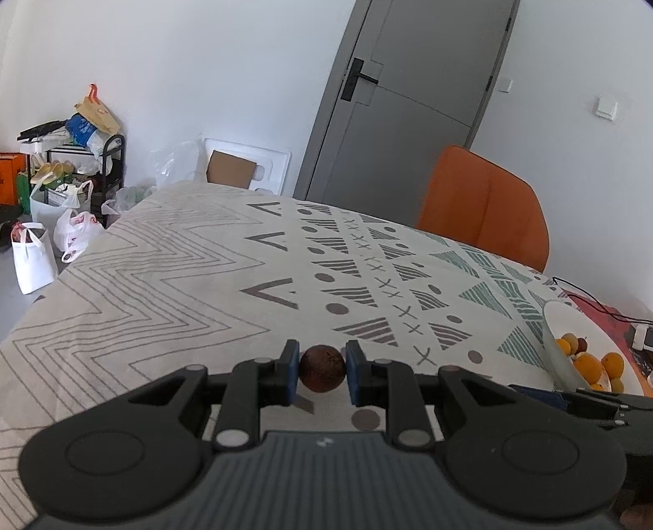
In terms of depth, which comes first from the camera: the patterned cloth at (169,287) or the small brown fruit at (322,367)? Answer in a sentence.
Between the small brown fruit at (322,367) and the patterned cloth at (169,287), the nearer to the camera turns out to be the small brown fruit.
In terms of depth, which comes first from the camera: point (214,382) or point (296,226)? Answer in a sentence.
Between point (296,226) and point (214,382), the nearer to the camera turns out to be point (214,382).
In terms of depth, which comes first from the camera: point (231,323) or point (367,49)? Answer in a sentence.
Between point (367,49) and point (231,323), the nearer to the camera turns out to be point (231,323).
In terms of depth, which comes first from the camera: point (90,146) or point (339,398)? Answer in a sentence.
Between point (339,398) and point (90,146), the nearer to the camera turns out to be point (339,398).
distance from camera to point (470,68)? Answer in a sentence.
By my estimate, point (470,68) is 1315 mm from the camera.
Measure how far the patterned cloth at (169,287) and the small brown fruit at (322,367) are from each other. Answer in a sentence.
A straight line from the patterned cloth at (169,287) to the small brown fruit at (322,367) would be 137 mm long.
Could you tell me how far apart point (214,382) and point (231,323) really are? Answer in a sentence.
The segment joining point (214,382) and point (231,323) has a length of 106 mm.
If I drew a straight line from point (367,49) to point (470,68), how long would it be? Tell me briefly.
The distance of point (367,49) from point (470,68) is about 594 mm.
